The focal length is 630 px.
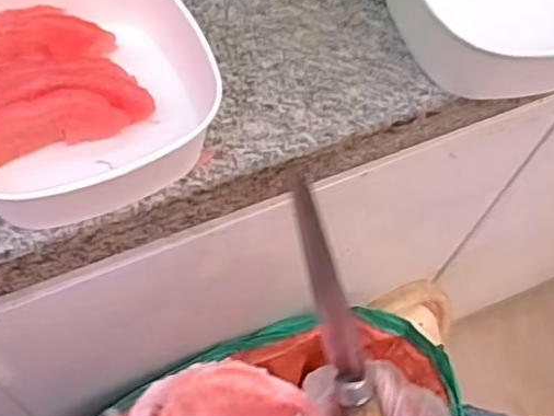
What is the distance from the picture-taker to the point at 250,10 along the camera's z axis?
0.464 meters

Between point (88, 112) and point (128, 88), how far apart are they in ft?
0.107

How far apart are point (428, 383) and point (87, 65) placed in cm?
48.6

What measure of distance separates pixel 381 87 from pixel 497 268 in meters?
1.095

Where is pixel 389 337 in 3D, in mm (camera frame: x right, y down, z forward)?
(119, 142, 715)

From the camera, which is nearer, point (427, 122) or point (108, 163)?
point (108, 163)

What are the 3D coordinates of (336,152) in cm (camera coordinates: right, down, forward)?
(3.7, -3.7, 42.5)

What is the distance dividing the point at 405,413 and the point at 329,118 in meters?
0.189

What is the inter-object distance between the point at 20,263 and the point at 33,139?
0.245 feet

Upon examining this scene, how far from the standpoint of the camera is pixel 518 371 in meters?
1.247

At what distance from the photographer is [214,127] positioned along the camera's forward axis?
40.7cm

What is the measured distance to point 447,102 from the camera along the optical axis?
444 millimetres

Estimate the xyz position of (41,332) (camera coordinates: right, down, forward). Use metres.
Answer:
(-0.195, 0.102, 0.498)

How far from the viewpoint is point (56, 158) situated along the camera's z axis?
0.371 metres

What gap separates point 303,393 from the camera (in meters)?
0.354

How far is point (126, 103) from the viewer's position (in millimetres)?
375

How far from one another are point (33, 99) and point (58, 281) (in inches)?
5.29

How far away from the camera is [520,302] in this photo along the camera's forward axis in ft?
4.191

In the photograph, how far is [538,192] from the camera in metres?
1.320
